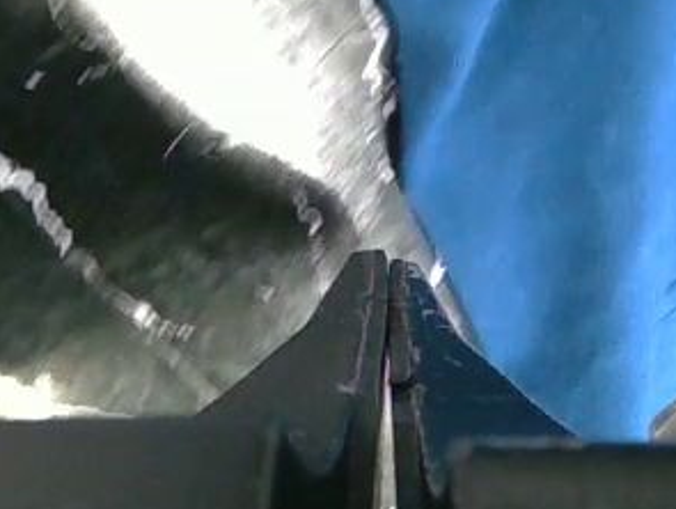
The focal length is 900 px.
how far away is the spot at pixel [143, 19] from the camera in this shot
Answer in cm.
About 13.1 cm.

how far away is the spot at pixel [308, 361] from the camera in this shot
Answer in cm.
About 9.9 cm.

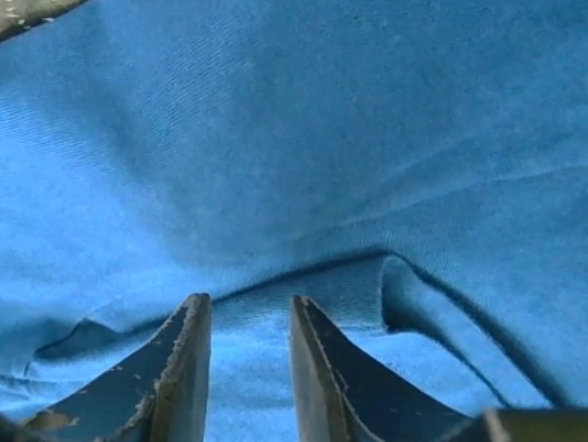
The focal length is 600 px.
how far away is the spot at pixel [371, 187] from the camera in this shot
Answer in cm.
About 12.9 cm.

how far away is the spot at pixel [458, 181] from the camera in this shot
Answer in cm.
About 13.0 cm.

